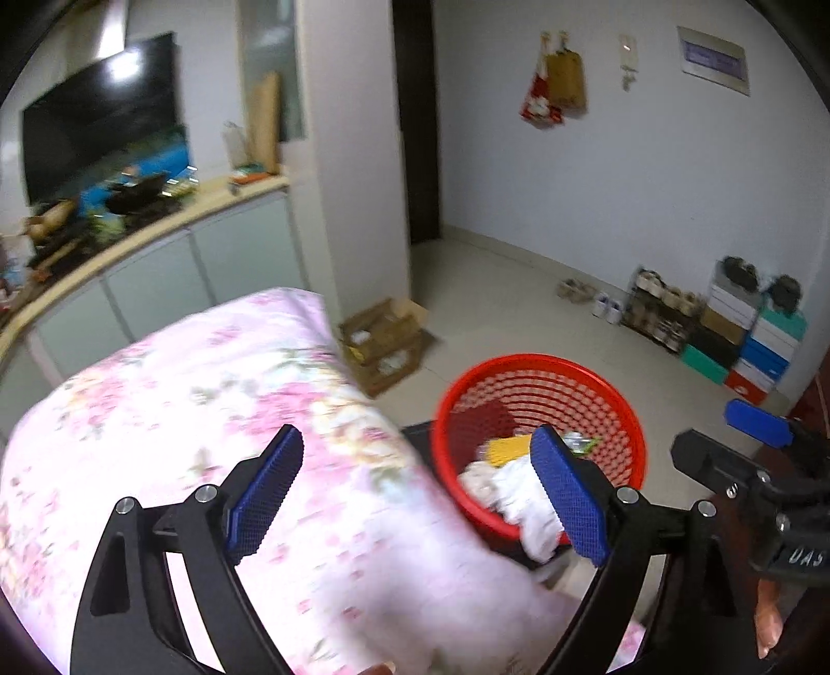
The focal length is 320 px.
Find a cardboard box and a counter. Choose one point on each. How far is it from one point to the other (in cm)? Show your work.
Cardboard box: pixel (384, 338), depth ~ 109.1 cm
Counter: pixel (156, 229), depth ~ 73.0 cm
Difference in the image plane ~ 80.9 cm
Depth difference = 109.1 - 73.0 = 36.1 cm
Straight-line distance = sqrt(difference in the image plane**2 + depth difference**2) = sqrt(80.9**2 + 36.1**2) = 88.6 cm
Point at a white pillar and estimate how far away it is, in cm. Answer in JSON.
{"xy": [353, 156], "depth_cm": 83.6}
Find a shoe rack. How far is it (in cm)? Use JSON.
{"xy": [664, 312], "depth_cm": 122.9}
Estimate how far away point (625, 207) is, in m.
1.325
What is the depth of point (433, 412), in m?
1.114
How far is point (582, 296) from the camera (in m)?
1.582
